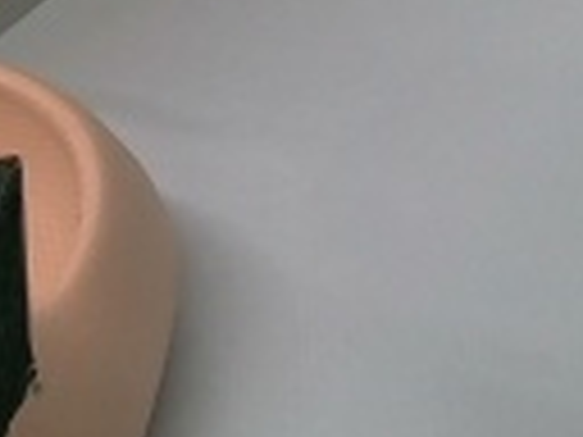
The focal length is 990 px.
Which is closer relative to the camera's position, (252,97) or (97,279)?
(97,279)

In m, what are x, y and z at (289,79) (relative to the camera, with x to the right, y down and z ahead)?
(-0.001, -0.036, 0.251)

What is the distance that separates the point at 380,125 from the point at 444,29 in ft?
0.144

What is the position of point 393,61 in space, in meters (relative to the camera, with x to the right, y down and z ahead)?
(0.026, -0.040, 0.252)

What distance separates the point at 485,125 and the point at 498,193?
0.024 metres

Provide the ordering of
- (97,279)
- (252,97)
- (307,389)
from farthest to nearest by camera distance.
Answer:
(252,97), (307,389), (97,279)

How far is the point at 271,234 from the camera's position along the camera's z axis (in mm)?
208

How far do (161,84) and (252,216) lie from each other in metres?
0.059

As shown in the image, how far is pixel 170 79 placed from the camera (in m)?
0.256

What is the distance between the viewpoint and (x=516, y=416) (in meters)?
0.170

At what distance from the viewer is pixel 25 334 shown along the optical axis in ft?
0.322

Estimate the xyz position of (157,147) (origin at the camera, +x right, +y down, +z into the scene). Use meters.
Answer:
(-0.032, -0.017, 0.234)

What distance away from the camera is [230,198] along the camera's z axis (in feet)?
0.717

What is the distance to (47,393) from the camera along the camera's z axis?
0.453ft

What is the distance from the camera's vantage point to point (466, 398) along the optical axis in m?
0.173

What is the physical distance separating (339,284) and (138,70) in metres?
0.097

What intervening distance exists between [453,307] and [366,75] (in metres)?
0.081

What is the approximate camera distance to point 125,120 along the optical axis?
244 millimetres

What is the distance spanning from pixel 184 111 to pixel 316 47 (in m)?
0.041

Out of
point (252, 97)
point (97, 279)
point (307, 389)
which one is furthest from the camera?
point (252, 97)

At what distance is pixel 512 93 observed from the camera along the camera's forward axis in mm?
236
